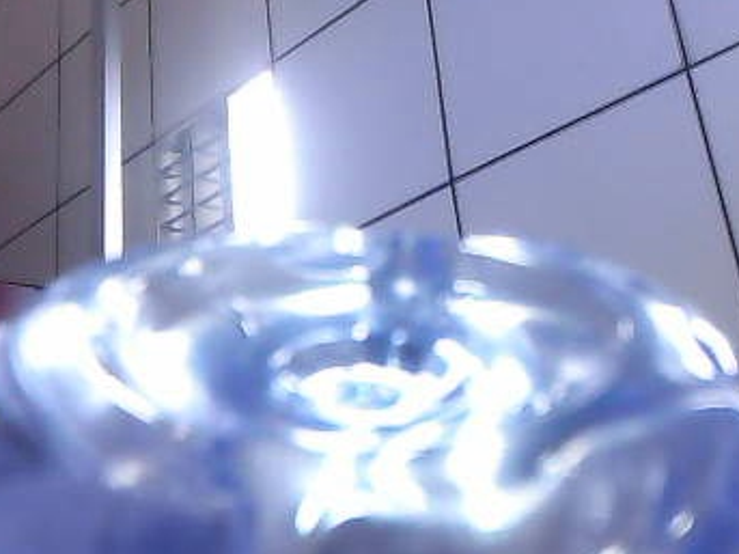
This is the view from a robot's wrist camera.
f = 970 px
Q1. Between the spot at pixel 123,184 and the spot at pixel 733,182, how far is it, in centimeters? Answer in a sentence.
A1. The actual distance between the spot at pixel 733,182 and the spot at pixel 123,184 is close to 181.4 centimeters.

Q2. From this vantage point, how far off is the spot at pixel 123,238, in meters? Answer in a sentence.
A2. The spot at pixel 123,238 sits 2.717 meters from the camera.

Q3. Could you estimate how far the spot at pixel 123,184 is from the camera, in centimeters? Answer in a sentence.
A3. The distance from the camera to the spot at pixel 123,184 is 275.9 centimeters.

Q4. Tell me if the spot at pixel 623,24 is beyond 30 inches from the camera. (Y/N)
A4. Y

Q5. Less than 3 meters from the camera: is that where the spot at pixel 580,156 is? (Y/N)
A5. Y

